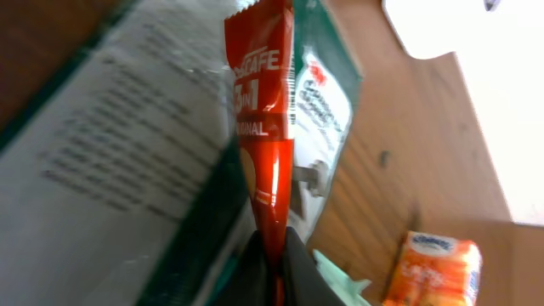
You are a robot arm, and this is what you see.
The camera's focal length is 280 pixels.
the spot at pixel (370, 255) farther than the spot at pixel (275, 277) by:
13.0cm.
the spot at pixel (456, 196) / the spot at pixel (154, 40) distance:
42.3cm.
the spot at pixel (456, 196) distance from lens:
37.7cm.
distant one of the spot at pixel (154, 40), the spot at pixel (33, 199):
The spot at pixel (154, 40).
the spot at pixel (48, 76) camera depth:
7.8cm.
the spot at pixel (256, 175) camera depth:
7.5cm.
